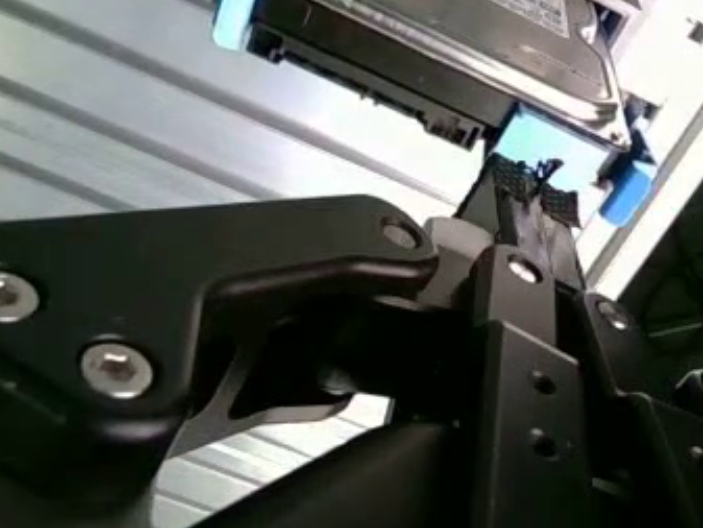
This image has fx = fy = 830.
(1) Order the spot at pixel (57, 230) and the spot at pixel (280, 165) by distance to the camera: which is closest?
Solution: the spot at pixel (57, 230)
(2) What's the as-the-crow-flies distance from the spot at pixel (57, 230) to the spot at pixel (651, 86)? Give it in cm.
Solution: approximately 31.1 cm
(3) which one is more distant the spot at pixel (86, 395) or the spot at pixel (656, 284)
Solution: the spot at pixel (656, 284)
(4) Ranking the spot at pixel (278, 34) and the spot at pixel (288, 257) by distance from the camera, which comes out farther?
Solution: the spot at pixel (278, 34)
